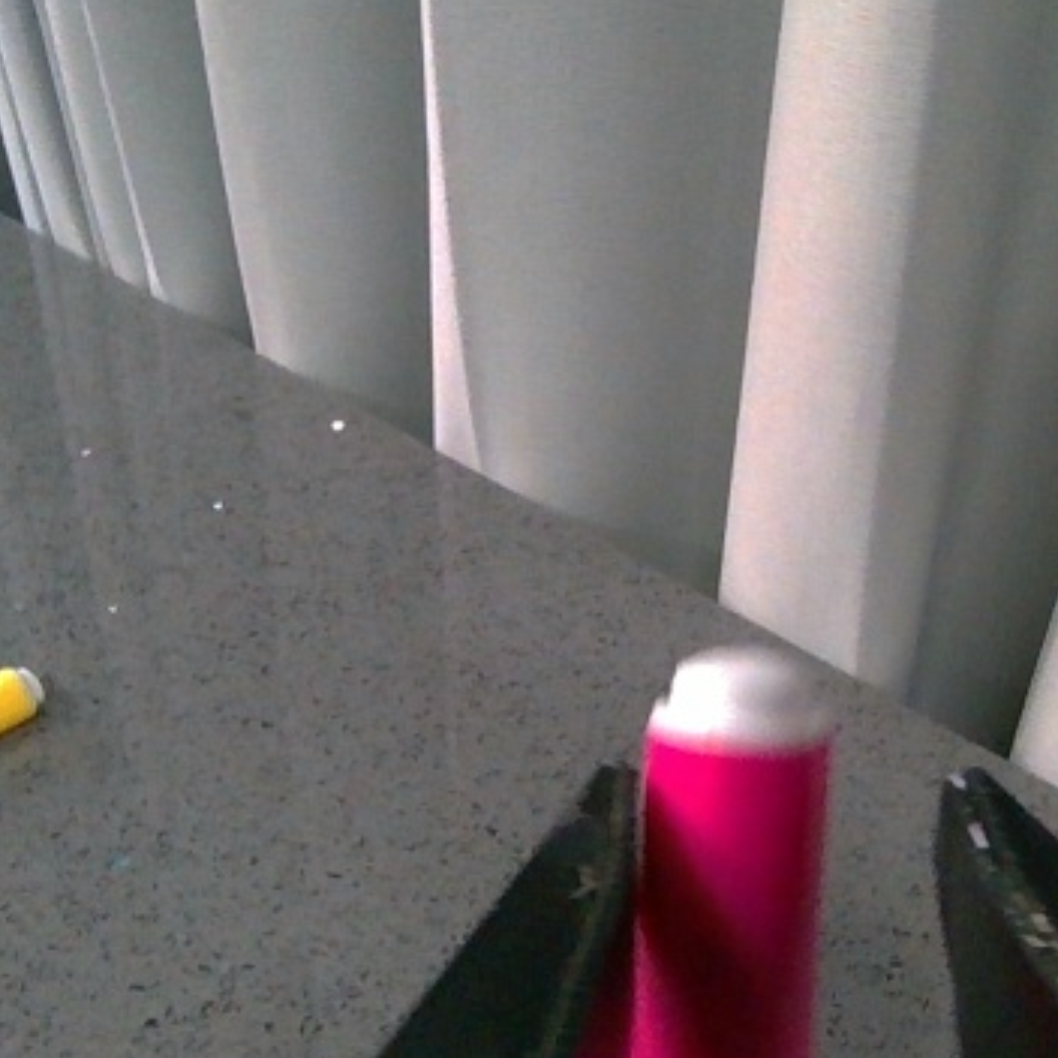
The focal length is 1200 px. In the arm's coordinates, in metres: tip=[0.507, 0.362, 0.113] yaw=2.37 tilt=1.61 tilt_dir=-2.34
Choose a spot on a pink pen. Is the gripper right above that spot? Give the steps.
Pink pen: at (740, 728)
Going straight down, the gripper lands at: (759, 800)
Error right in the image ≈ -0.003 m
Error up in the image ≈ -0.006 m (measured parallel to the ground, though from here the point appears above the landing spot)
Image right, in the arm's axes = (cos(yaw), sin(yaw)) = (cos(2.37), sin(2.37)) = (-0.717, 0.697)
Image up, in the arm's axes = (-sin(yaw), cos(yaw)) = (-0.697, -0.717)
Move = error right × image right + error up × image up = -0.003 × (-0.717, 0.697) + (-0.006) × (-0.697, -0.717) = (0.006, 0.002) m
Goal = tip + move = (0.507, 0.362) + (0.006, 0.002) = (0.513, 0.364) m
Distance to move = √(0.006² + 0.002²) = 0.006 m
Lined up (within 0.02 m)? 0.006 < 0.02, so yes
